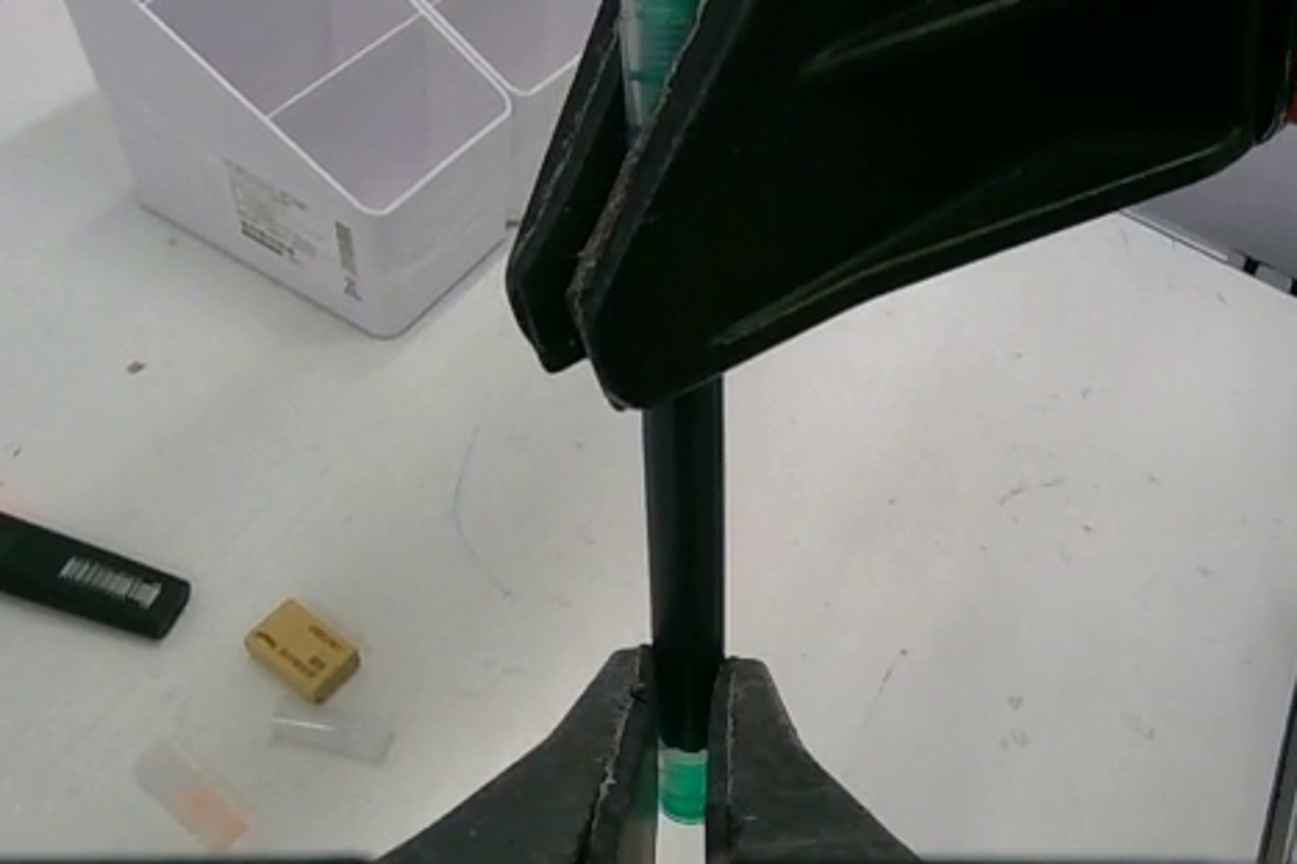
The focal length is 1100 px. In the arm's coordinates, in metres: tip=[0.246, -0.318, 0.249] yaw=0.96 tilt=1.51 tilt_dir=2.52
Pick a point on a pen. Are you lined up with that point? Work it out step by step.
Pen: at (684, 579)
Spot straight below the gripper: (692, 683)
Gap right in the image ≈ -0.004 m
Gap up in the image ≈ 0.002 m
Image right, in the arm's axes = (cos(yaw), sin(yaw)) = (cos(0.96), sin(0.96)) = (0.574, 0.819)
Image up, in the arm's axes = (-sin(yaw), cos(yaw)) = (-0.819, 0.574)
Move = gap right * image right + gap up * image up = -0.004 * (0.574, 0.819) + 0.002 * (-0.819, 0.574) = (-0.004, -0.002) m
New position = tip + move = (0.246, -0.318) + (-0.004, -0.002) = (0.242, -0.320) m
Distance to move = sqrt((-0.004)^2 + (-0.002)^2) = 0.004 m
Lined up (within 0.02 m)? 0.004 < 0.02, so yes
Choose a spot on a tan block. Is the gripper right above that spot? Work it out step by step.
Tan block: at (304, 645)
Spot straight below the gripper: (692, 683)
Gap right in the image ≈ -0.105 m
Gap up in the image ≈ 0.121 m
Image right, in the arm's axes = (cos(yaw), sin(yaw)) = (cos(0.96), sin(0.96)) = (0.574, 0.819)
Image up, in the arm's axes = (-sin(yaw), cos(yaw)) = (-0.819, 0.574)
Move = gap right * image right + gap up * image up = -0.105 * (0.574, 0.819) + 0.121 * (-0.819, 0.574) = (-0.159, -0.017) m
New position = tip + move = (0.246, -0.318) + (-0.159, -0.017) = (0.087, -0.335) m
Distance to move = sqrt((-0.159)^2 + (-0.017)^2) = 0.160 m
Lined up (within 0.02 m)? 0.160 >= 0.02, so no
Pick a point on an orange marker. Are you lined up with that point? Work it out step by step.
Orange marker: at (31, 557)
Spot straight below the gripper: (692, 683)
Gap right in the image ≈ -0.201 m
Gap up in the image ≈ 0.142 m
Image right, in the arm's axes = (cos(yaw), sin(yaw)) = (cos(0.96), sin(0.96)) = (0.574, 0.819)
Image up, in the arm's axes = (-sin(yaw), cos(yaw)) = (-0.819, 0.574)
Move = gap right * image right + gap up * image up = -0.201 * (0.574, 0.819) + 0.142 * (-0.819, 0.574) = (-0.232, -0.083) m
New position = tip + move = (0.246, -0.318) + (-0.232, -0.083) = (0.014, -0.401) m
Distance to move = sqrt((-0.232)^2 + (-0.083)^2) = 0.246 m
Lined up (within 0.02 m)? 0.246 >= 0.02, so no
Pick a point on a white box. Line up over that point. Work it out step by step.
White box: at (331, 240)
Spot straight below the gripper: (692, 683)
Gap right in the image ≈ -0.127 m
Gap up in the image ≈ 0.280 m
Image right, in the arm's axes = (cos(yaw), sin(yaw)) = (cos(0.96), sin(0.96)) = (0.574, 0.819)
Image up, in the arm's axes = (-sin(yaw), cos(yaw)) = (-0.819, 0.574)
Move = gap right * image right + gap up * image up = -0.127 * (0.574, 0.819) + 0.280 * (-0.819, 0.574) = (-0.302, 0.057) m
New position = tip + move = (0.246, -0.318) + (-0.302, 0.057) = (-0.056, -0.261) m
Distance to move = sqrt((-0.302)^2 + 0.057^2) = 0.307 m
Lined up before the move (within 0.02 m)? 0.307 >= 0.02, so no
